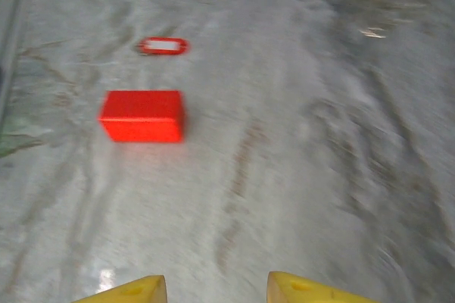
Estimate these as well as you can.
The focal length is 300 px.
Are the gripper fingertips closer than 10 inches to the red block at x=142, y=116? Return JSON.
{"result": true}
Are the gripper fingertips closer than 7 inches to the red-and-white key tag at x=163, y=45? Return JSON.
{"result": false}
